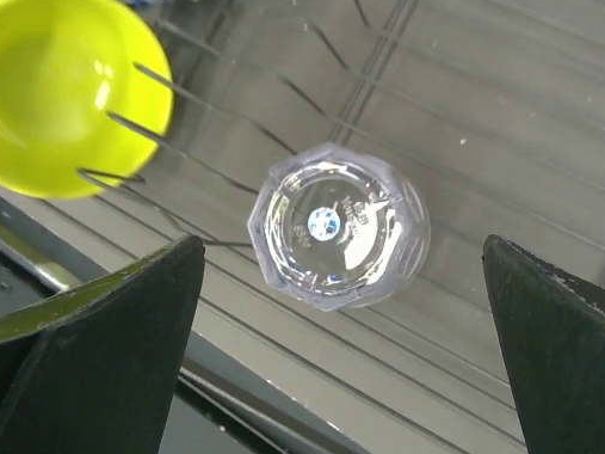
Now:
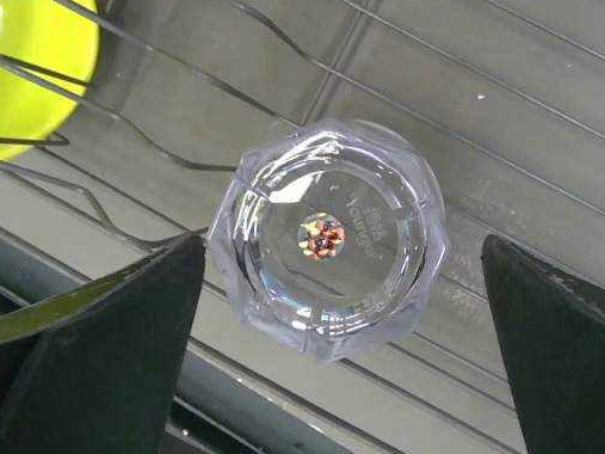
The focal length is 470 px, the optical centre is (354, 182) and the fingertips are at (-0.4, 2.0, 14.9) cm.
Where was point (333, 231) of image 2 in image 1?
[332, 220]
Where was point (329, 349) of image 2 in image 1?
[327, 302]
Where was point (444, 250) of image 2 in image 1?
[410, 231]
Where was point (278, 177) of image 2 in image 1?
[295, 183]
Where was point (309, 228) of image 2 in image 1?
[316, 218]
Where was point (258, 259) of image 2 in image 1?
[280, 240]
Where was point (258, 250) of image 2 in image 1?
[280, 234]
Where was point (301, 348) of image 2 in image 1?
[307, 302]
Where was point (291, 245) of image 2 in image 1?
[303, 230]
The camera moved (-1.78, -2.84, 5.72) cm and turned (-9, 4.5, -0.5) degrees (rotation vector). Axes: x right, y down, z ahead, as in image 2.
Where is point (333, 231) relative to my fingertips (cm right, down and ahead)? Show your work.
Same point in image 1: (332, 220)
Lens distortion: small
Without the rotation = (332, 220) rotated by (9, -4.5, 0.5) degrees = (295, 146)
Parallax in y = 146 - 231 = -85 px
Pixels from centre = 146 - 182 = -36 px
Depth = (focal length * move down - pixels from centre * move ahead) / parallax = (470 * (-2.84) - (-36) * 5.72) / (-85) = (-1334.8 - (-205.92)) / (-85) = -1128.88 / (-85) = 13.3 cm
Right of the camera = (x - centre x) * depth / focal length = (333 - 354) * 13.3 / 470 = -0.6 cm
Down from the camera = (y - centre y) * depth / focal length = (231 - 182) * 13.3 / 470 = 1.4 cm
Offset = (right, down, depth) - fingertips = (-0.6, 1.4, 13.3) - (-0.4, 2.0, 14.9) = (-0.2, -0.6, -1.6) cm
Would closing now pinch that exact spot? maybe
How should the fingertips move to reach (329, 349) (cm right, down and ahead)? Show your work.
Same point in image 1: (327, 302)
Lens distortion: small
Without the rotation = (327, 302) rotated by (9, -4.5, 0.5) degrees = (290, 226)
Parallax in y = 226 - 349 = -123 px
Pixels from centre = 226 - 182 = 44 px
Depth = (focal length * move down - pixels from centre * move ahead) / parallax = (470 * (-2.84) - 44 * 5.72) / (-123) = (-1334.8 - 251.68) / (-123) = -1586.48 / (-123) = 12.9 cm
Right of the camera = (x - centre x) * depth / focal length = (329 - 354) * 12.9 / 470 = -0.7 cm
Down from the camera = (y - centre y) * depth / focal length = (349 - 182) * 12.9 / 470 = 4.6 cm
Offset = (right, down, depth) - fingertips = (-0.7, 4.6, 12.9) - (-0.4, 2.0, 14.9) = (-0.3, 2.6, -2.0) cm
Would closing now pinch that exact spot? maybe
